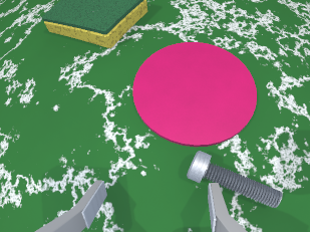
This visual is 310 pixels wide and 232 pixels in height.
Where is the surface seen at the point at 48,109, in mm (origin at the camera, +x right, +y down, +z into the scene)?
(-93, -7, 167)

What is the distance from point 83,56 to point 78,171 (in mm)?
108

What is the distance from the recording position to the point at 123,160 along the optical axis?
0.459ft

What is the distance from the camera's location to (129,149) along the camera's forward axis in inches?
5.64

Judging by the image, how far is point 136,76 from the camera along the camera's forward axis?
16.6 cm

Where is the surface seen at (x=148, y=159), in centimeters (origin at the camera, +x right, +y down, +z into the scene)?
(-0.5, 2.9, 13.9)

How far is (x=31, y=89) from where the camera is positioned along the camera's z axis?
0.181 metres

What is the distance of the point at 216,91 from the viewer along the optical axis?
0.501 feet

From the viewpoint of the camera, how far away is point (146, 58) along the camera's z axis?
0.179m

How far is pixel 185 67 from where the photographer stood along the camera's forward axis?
166 mm

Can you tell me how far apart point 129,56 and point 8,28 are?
22.8 centimetres

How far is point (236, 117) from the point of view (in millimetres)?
141

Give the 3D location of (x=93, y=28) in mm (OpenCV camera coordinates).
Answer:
(-57, -78, 173)

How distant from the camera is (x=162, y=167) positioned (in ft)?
0.443
